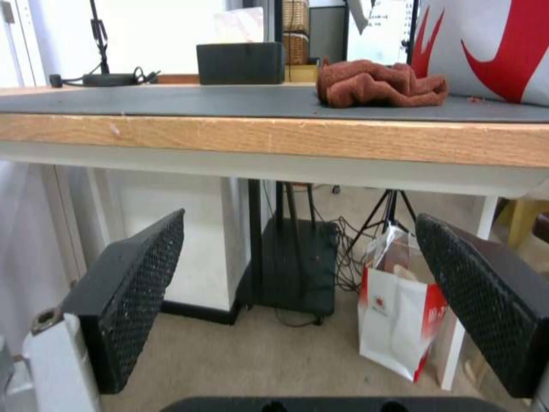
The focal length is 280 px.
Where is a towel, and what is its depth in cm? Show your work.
Position in the image: (359, 82)
Endpoints: (317, 83), (447, 83)
Apparent size = 447 − 317 = 130 px
Real size ≈ 13.4 cm
Distance from the camera = focal length × real size ÷ apparent size = 280 × 13.4 ÷ 130 = 28.9 cm
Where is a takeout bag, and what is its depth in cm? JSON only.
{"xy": [403, 306], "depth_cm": 92.6}
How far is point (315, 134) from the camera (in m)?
0.23
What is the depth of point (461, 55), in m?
0.36
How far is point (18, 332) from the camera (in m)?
1.06
